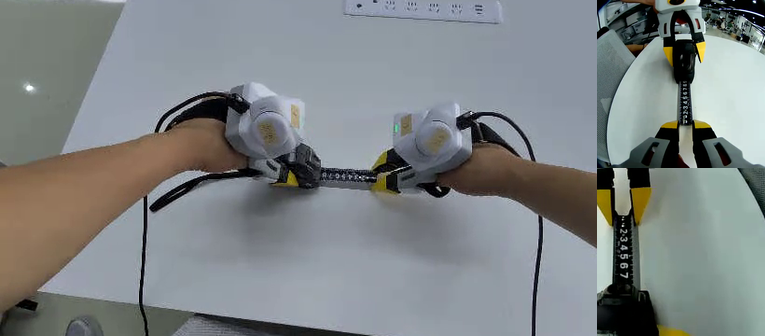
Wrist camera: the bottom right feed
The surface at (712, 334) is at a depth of 16.5 centimeters.
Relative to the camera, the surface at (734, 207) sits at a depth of 24.9 centimeters.
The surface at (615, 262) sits 16.5 centimeters from the camera.
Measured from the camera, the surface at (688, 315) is 16.7 centimeters away.
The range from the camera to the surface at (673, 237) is 20.2 centimeters.
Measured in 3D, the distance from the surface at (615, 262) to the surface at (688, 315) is 9.4 centimeters.
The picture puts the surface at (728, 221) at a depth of 23.4 centimeters.
